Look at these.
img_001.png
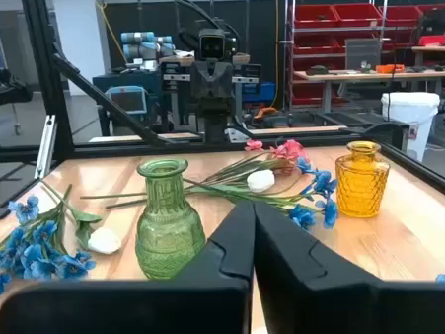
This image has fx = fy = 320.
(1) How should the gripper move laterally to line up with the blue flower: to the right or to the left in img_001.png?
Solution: Left
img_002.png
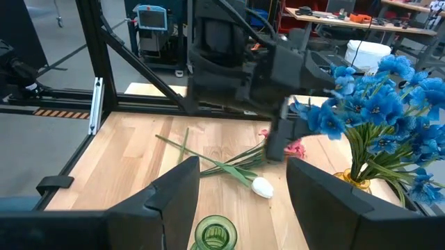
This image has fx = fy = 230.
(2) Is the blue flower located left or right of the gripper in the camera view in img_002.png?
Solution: Right
